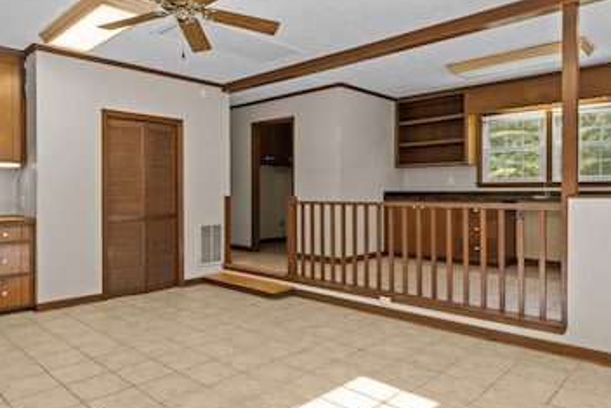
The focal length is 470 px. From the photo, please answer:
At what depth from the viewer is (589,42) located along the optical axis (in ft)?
15.2

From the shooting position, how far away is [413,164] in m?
7.82

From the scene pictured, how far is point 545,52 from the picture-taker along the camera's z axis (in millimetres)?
4835

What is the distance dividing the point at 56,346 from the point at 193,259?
7.94 feet

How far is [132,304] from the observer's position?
4.76m

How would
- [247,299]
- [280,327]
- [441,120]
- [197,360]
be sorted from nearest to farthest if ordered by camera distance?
[197,360] → [280,327] → [247,299] → [441,120]

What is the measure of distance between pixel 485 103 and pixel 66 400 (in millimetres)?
6308

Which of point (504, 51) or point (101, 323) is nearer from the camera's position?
point (101, 323)

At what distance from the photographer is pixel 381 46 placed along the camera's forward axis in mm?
4731

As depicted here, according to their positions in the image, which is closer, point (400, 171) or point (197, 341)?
point (197, 341)

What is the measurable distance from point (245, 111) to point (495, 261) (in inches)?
181

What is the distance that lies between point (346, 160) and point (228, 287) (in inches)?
101

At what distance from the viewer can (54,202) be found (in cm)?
455

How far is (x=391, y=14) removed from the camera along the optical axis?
3937 millimetres

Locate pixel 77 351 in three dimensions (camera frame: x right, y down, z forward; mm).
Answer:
(-1703, 1092, 3379)

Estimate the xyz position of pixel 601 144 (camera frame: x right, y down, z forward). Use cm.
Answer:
(376, -76, 625)

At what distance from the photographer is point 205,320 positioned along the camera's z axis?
13.9 feet

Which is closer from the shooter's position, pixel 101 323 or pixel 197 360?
pixel 197 360

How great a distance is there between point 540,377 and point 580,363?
1.55 ft

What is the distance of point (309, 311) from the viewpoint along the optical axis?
4.62 metres

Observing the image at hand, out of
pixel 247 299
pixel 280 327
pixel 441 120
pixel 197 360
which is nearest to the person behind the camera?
pixel 197 360

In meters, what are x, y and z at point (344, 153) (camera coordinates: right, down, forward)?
(0.53, -0.73, 6.77)

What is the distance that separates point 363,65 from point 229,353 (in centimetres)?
376
